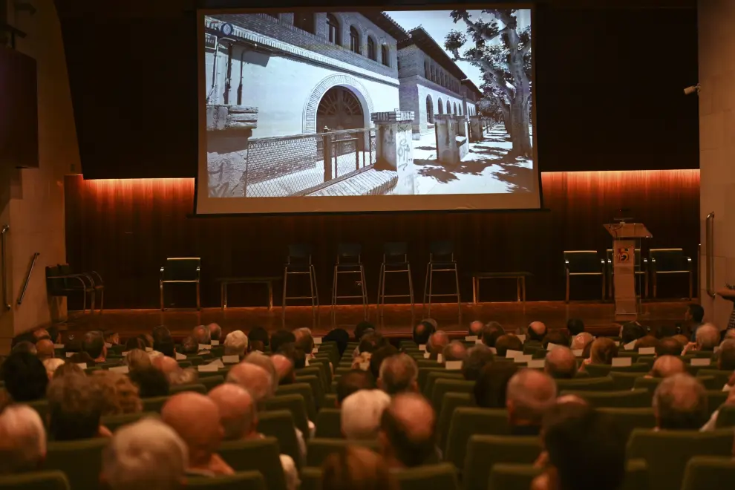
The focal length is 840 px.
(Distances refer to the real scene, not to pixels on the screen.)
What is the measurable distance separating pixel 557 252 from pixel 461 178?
2.15 meters

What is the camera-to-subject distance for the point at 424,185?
1156 cm

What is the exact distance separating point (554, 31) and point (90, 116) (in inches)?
268

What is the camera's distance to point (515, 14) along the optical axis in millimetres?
11445

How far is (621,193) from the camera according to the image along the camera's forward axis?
1277 centimetres

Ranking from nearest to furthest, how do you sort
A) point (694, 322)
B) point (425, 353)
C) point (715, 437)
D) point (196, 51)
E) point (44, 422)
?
point (715, 437)
point (44, 422)
point (425, 353)
point (694, 322)
point (196, 51)

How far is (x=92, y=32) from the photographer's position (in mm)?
11953

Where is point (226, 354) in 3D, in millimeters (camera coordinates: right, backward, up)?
(-956, -5684, -740)

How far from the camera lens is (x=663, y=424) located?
2662 millimetres

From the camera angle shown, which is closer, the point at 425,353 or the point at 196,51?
the point at 425,353

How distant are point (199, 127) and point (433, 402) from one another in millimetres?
8278

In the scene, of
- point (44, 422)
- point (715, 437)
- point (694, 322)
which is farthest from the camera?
point (694, 322)

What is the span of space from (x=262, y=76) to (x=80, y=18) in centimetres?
275

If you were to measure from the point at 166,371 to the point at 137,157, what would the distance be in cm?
891

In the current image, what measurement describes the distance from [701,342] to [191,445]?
4.42 m

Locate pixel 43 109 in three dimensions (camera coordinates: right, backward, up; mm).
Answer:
(-4279, -11102, 1789)

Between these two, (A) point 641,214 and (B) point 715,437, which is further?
(A) point 641,214

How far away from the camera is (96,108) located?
40.0 ft

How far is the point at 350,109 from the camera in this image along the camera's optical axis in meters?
11.7

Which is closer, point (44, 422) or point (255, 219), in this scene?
point (44, 422)

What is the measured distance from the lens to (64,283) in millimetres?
11195

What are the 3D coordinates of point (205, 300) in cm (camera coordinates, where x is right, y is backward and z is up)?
(-242, -1256, -83)

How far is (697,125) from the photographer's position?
40.6ft
